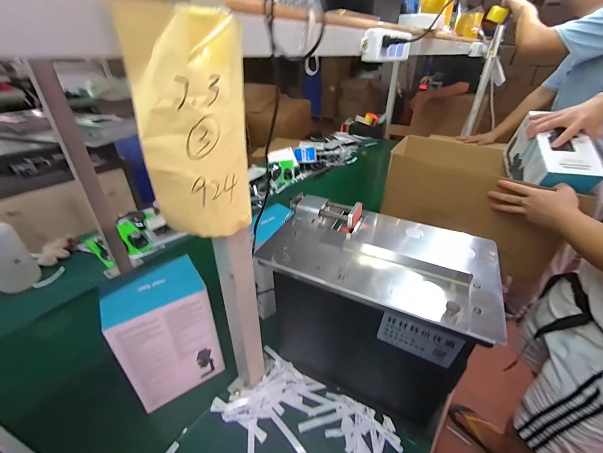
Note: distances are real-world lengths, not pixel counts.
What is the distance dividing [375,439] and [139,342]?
425mm

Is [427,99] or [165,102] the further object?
[427,99]

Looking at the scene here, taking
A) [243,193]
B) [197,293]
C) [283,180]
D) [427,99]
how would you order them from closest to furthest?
[243,193]
[197,293]
[283,180]
[427,99]

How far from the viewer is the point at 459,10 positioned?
1.235m

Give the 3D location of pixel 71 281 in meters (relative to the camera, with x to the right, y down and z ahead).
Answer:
(-0.682, 0.161, 0.823)

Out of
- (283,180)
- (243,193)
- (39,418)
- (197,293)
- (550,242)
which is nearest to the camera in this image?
(243,193)

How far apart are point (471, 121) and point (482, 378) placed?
4.956ft

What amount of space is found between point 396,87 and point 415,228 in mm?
1947

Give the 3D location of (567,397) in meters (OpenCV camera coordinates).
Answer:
(0.563, 0.362, 0.592)

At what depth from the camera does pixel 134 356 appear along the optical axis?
0.442 m

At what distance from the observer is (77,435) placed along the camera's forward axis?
493mm

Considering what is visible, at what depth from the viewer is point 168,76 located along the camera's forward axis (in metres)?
0.245

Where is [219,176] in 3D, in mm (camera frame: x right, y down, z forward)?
(-92, -56, 310)

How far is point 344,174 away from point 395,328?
1.439 metres

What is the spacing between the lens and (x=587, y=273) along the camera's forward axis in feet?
1.983

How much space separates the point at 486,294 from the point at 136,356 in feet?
1.726

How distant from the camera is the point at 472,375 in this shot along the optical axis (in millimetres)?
1332

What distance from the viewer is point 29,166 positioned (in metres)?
1.484

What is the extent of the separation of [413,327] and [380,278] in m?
0.076

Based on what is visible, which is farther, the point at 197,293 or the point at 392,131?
the point at 392,131

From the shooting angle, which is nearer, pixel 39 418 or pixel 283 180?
pixel 39 418

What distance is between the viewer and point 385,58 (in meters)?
0.558

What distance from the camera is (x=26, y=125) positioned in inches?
71.86
